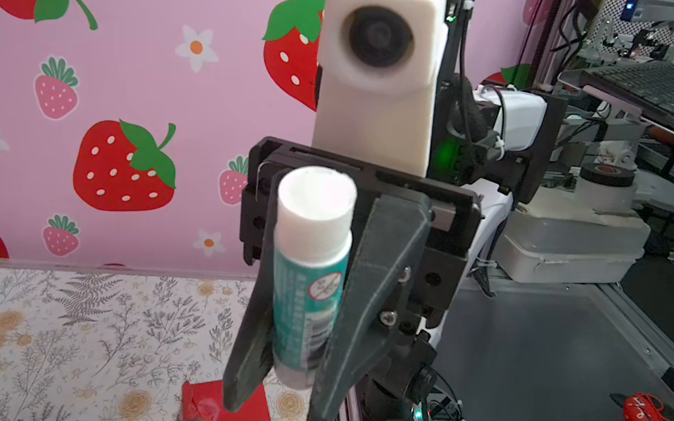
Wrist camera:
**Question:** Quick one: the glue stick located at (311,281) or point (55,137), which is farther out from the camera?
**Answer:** Point (55,137).

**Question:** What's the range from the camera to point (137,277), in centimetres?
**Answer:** 66.8 centimetres.

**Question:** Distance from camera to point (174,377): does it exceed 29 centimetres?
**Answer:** Yes.

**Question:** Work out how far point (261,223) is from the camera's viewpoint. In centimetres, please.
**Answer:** 18.3 centimetres.

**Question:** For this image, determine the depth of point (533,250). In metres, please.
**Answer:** 0.801 metres.

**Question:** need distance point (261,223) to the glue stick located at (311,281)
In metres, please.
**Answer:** 0.081 metres.

